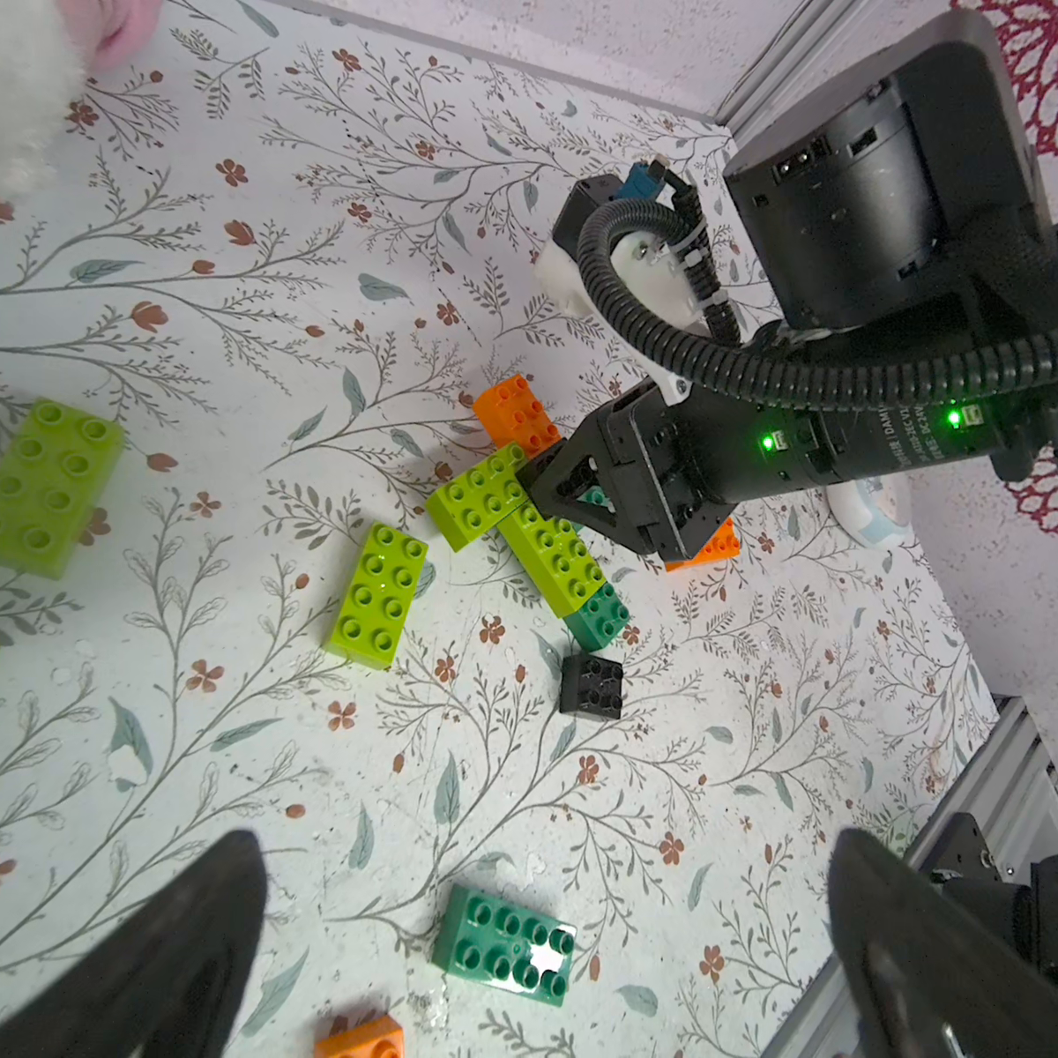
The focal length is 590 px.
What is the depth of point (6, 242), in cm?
27.6
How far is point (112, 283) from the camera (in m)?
0.295
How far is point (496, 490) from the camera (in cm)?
33.6
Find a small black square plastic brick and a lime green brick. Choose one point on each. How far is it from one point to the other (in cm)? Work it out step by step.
Small black square plastic brick: pixel (588, 674), depth ≈ 34.7 cm
Lime green brick: pixel (29, 516), depth ≈ 23.8 cm
Gap in the image plane ≈ 24.6 cm
Depth gap = 34.7 − 23.8 = 10.9 cm
Distance = √(gap in the image plane² + depth gap²) = √(24.6² + 10.9²) = 26.9 cm
